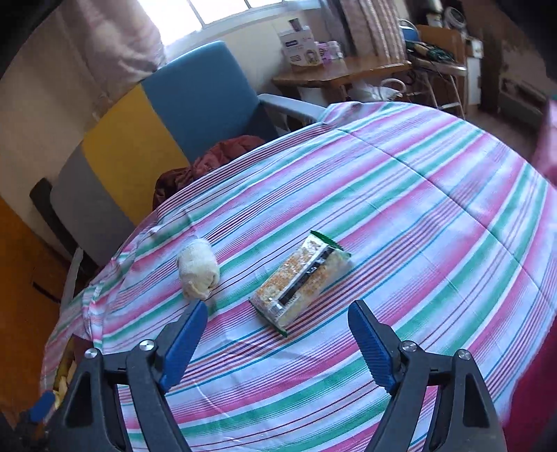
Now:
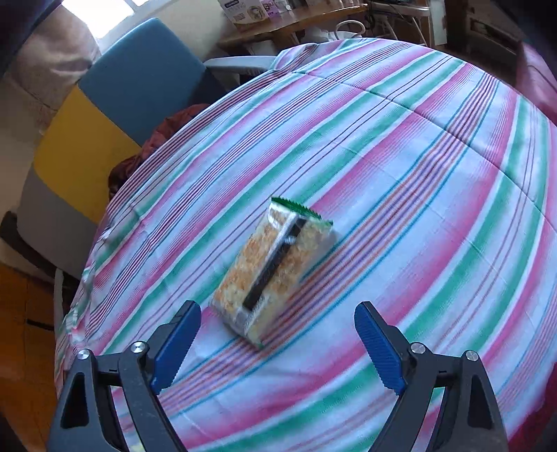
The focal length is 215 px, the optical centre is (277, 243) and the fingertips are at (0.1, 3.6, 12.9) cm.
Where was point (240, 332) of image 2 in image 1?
[272, 320]
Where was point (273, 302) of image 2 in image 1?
[301, 301]
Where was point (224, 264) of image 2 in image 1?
[265, 272]
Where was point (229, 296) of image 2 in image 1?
[268, 294]
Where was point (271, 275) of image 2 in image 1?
[304, 281]
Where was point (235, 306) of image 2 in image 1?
[271, 300]
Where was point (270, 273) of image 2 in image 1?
[304, 280]
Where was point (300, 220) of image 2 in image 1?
[329, 248]
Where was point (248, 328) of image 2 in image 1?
[279, 317]
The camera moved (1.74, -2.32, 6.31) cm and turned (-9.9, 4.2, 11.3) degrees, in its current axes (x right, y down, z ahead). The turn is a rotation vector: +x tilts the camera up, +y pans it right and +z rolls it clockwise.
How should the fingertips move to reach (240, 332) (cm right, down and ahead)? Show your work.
Match in image 1: (272, 320)
Lens distortion: small
Corrected for the turn = (272, 320) rotated by (9.9, -4.2, -11.3) degrees = (268, 281)
Shift in y = 281 - 332 = -51 px
Pixels from centre = 281 - 243 = 38 px
Depth = (focal length * move down - pixels from centre * move ahead) / shift = (215 * (-2.32) - 38 * 6.31) / (-51) = (-498.8 - 239.78) / (-51) = -738.58 / (-51) = 14.5 cm
Right of the camera: about -2.7 cm
Down from the camera: about 6.5 cm
From the fingertips = (right, down, depth) - fingertips = (-2.7, 6.5, 14.5) - (0.1, 3.6, 12.9) = (-2.8, 2.9, 1.6) cm
If I closed now, would that point be between the fingertips? no
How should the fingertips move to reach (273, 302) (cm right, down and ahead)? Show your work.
Match in image 1: (301, 301)
Lens distortion: small
Corrected for the turn = (301, 301) rotated by (9.9, -4.2, -11.3) degrees = (292, 258)
Shift in y = 258 - 302 = -44 px
Pixels from centre = 258 - 243 = 15 px
Depth = (focal length * move down - pixels from centre * move ahead) / shift = (215 * (-2.32) - 15 * 6.31) / (-44) = (-498.8 - 94.65) / (-44) = -593.45 / (-44) = 13.5 cm
Right of the camera = (x - centre x) * depth / focal length = (273 - 277) * 13.5 / 215 = -0.3 cm
Down from the camera = (y - centre y) * depth / focal length = (302 - 243) * 13.5 / 215 = 3.7 cm
From the fingertips = (right, down, depth) - fingertips = (-0.3, 3.7, 13.5) - (0.1, 3.6, 12.9) = (-0.4, 0.1, 0.6) cm
If I closed now, would that point be between the fingertips? maybe
